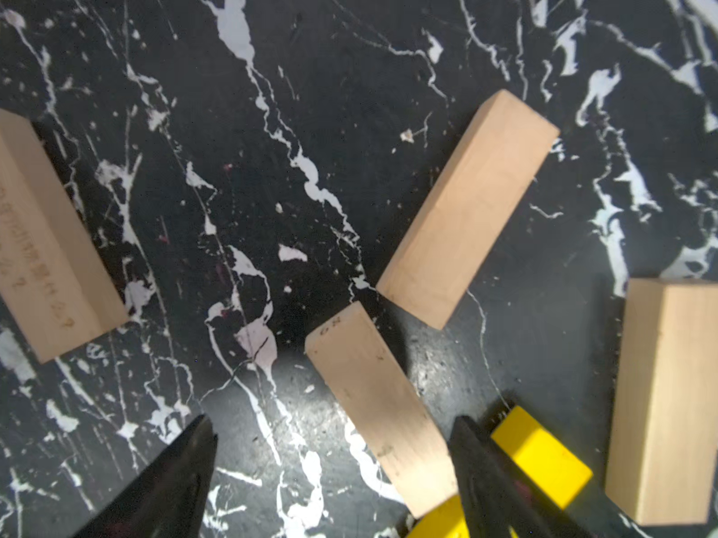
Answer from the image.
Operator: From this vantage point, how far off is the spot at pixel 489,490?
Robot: Estimated at 8 centimetres.
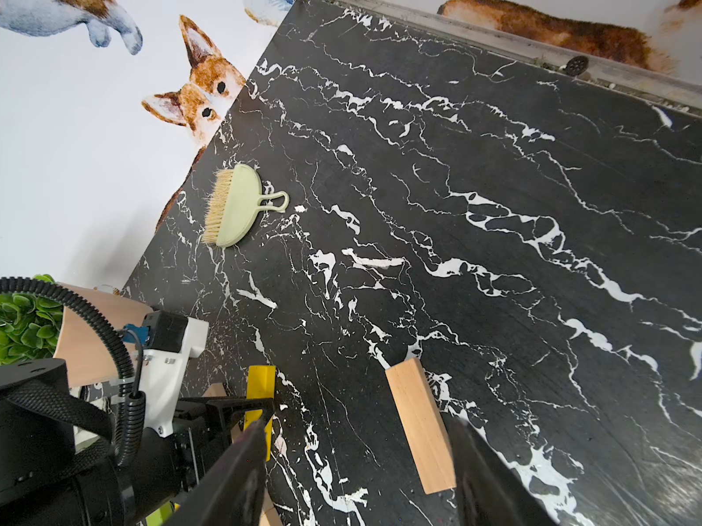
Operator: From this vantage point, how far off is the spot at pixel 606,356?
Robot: Estimated at 19 centimetres.
